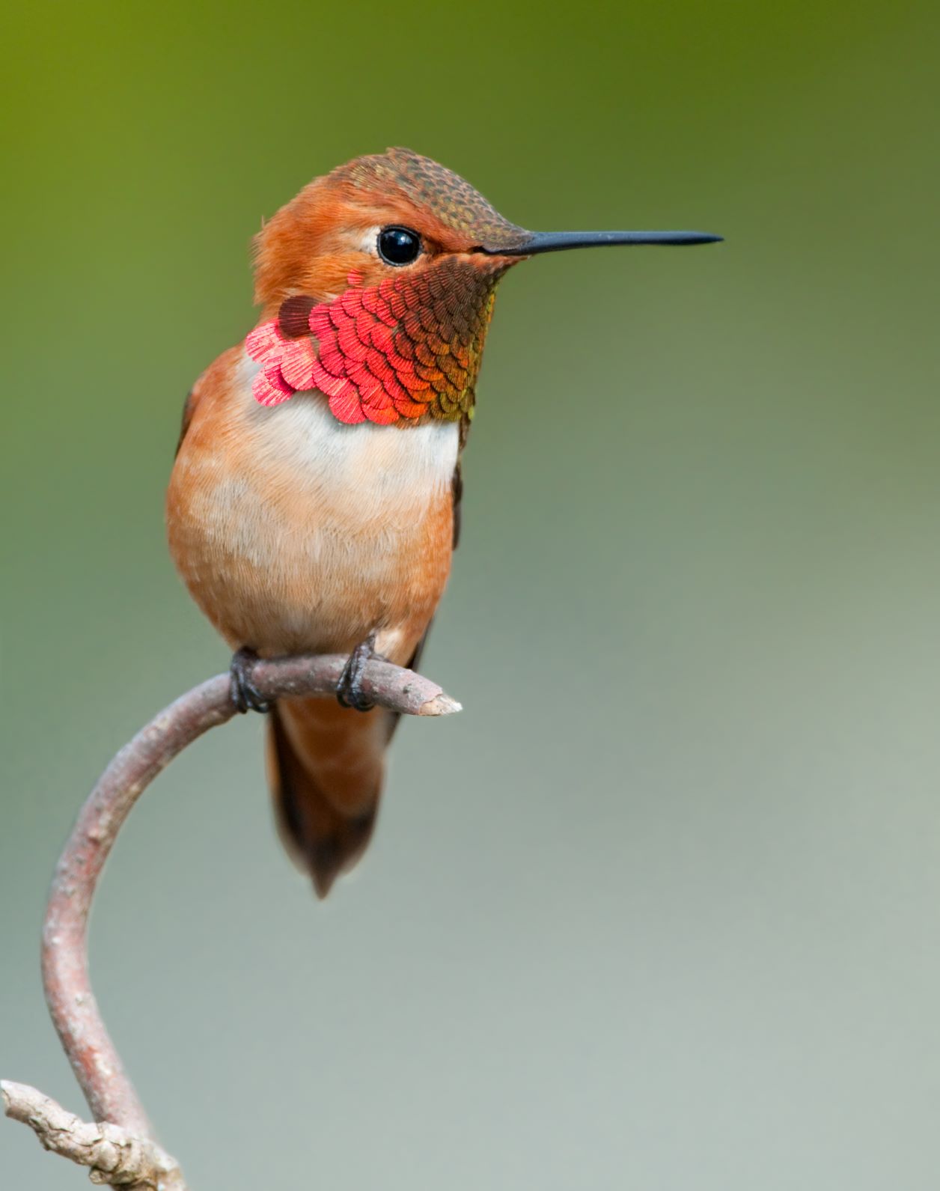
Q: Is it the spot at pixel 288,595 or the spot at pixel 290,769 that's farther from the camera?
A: spot at pixel 290,769
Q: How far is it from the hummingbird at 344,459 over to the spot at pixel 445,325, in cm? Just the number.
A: 1.4
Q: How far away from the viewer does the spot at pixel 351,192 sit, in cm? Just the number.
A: 16.3
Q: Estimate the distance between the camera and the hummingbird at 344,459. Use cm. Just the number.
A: 16.7
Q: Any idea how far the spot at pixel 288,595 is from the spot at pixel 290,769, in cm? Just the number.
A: 3.7
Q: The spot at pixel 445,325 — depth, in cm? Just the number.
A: 16.1
